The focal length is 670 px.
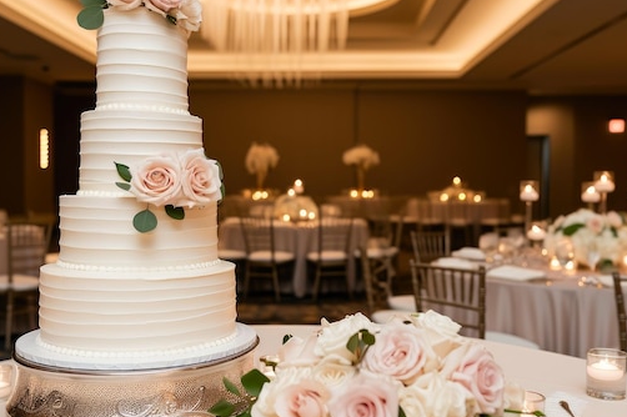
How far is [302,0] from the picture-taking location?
6.87 metres

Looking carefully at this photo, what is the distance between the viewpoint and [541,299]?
390cm

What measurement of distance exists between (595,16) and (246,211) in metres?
5.68

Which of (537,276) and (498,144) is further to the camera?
(498,144)

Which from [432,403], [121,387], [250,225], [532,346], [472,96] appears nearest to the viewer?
[432,403]

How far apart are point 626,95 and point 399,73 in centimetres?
712

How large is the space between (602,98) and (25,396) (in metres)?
17.5

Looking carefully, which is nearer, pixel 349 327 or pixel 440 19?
pixel 349 327

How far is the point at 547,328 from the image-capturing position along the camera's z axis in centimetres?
391

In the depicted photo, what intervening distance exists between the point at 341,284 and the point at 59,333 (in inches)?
282

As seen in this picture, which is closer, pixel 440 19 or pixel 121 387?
pixel 121 387

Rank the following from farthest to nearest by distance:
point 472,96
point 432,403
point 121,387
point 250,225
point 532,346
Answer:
point 472,96, point 250,225, point 532,346, point 121,387, point 432,403

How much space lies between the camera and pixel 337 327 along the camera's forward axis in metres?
1.11

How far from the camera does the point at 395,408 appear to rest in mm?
965

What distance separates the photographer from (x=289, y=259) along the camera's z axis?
8.17 metres

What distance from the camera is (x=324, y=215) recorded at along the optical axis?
9737 mm

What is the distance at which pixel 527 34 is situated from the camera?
28.3 ft

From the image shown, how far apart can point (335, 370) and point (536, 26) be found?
7975 mm

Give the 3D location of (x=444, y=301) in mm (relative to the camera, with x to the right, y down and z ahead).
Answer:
(717, 511, 3701)

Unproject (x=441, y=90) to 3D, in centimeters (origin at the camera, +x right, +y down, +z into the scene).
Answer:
(279, -258, 1462)

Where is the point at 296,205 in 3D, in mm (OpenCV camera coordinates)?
(-217, -41, 8674)

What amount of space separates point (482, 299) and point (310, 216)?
5.31 m

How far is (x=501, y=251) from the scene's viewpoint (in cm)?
487
